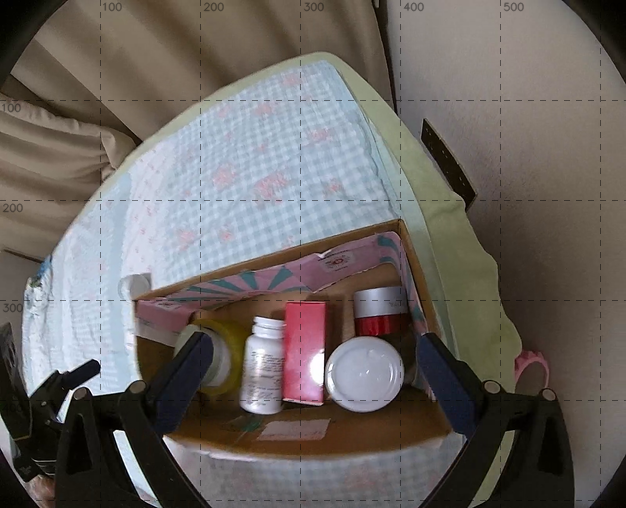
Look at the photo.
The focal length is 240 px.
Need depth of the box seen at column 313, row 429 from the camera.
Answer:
7.0 inches
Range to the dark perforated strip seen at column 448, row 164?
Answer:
18.0 inches
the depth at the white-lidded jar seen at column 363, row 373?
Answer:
7.2 inches
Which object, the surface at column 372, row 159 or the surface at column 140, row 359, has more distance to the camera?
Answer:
the surface at column 372, row 159
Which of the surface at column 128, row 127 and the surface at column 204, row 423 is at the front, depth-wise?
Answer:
the surface at column 204, row 423
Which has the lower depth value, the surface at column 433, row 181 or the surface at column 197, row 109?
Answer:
the surface at column 433, row 181
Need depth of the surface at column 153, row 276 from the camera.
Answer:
13.8 inches
